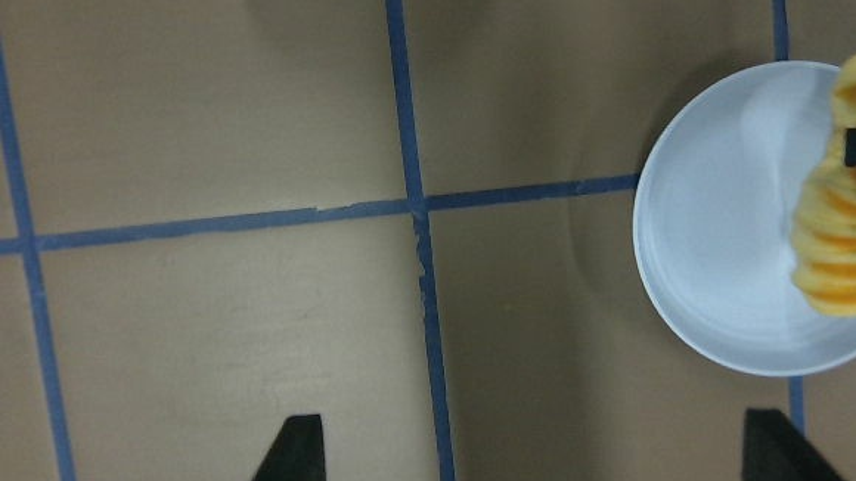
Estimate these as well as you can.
- Estimate the sideways and vertical offset of the plate at x=726, y=170 from the gripper's line of sight. Measure in centimetres. Tell me briefly.
- Approximately 14.7 cm right and 3.1 cm up.
- Determine the axial distance between the fingertips and the plate at x=726, y=170. Measure in centimetres. Tell me briefly.
- Around 28.8 cm to go.
